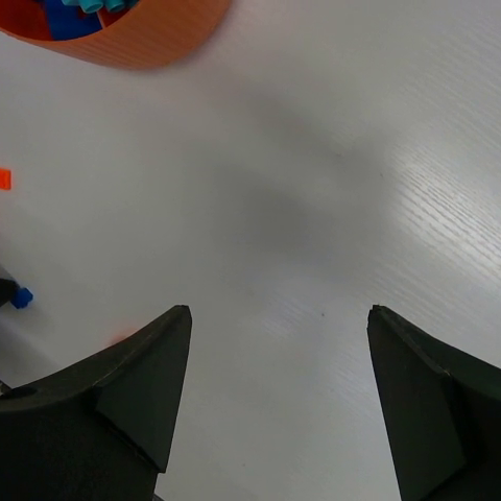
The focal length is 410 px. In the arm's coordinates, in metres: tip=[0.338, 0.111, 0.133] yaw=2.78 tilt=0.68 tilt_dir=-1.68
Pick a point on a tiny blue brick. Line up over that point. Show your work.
Tiny blue brick: at (22, 297)
Spot straight below the gripper: (322, 244)
Offset right in the image ~ -0.257 m
Offset up in the image ~ -0.052 m
Image right, in the arm's axes = (cos(yaw), sin(yaw)) = (cos(2.78), sin(2.78)) = (-0.935, 0.354)
Image up, in the arm's axes = (-sin(yaw), cos(yaw)) = (-0.354, -0.935)
Move = offset right * image right + offset up * image up = -0.257 * (-0.935, 0.354) + (-0.052) * (-0.354, -0.935) = (0.259, -0.042) m
Target = tip + move = (0.338, 0.111) + (0.259, -0.042) = (0.597, 0.069) m
Distance to move = sqrt(0.259**2 + (-0.042)**2) = 0.262 m
Lined up before moving (within 0.02 m)? 0.262 >= 0.02, so no
